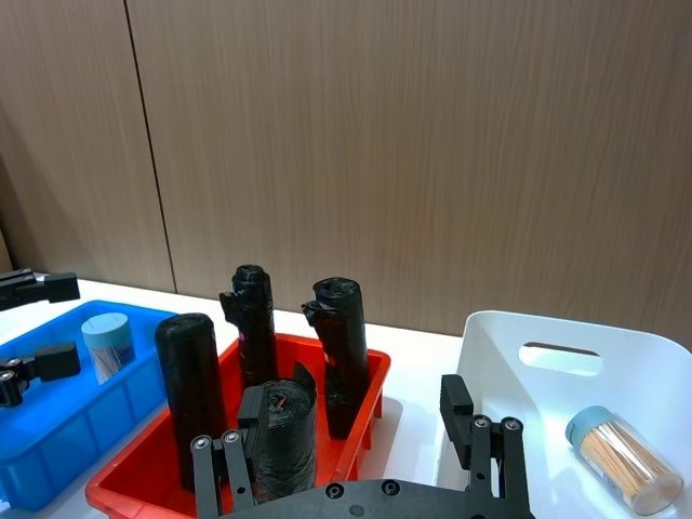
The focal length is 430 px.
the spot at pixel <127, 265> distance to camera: 78 centimeters
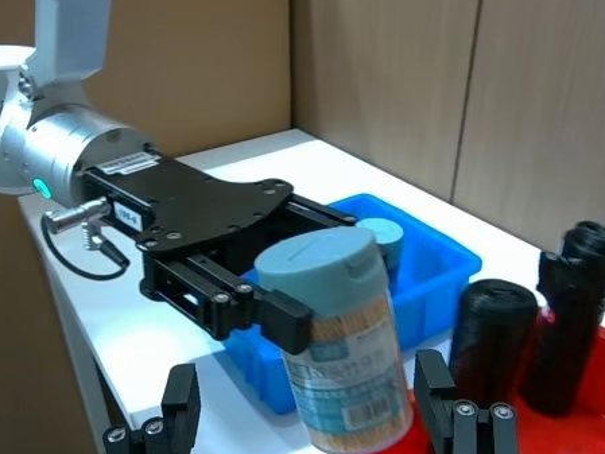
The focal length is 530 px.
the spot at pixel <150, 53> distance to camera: 79 centimeters
